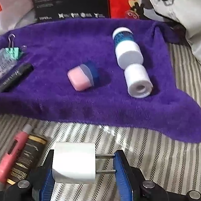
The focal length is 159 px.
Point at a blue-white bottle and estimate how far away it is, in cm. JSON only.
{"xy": [125, 49], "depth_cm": 19.2}
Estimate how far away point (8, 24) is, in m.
0.365
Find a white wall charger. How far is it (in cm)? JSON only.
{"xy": [73, 162], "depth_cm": 9.9}
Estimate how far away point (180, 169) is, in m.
0.131
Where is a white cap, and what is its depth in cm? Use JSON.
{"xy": [138, 81], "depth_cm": 16.4}
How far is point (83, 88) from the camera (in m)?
0.198
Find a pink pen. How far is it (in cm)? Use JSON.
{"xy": [10, 157], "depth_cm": 15.3}
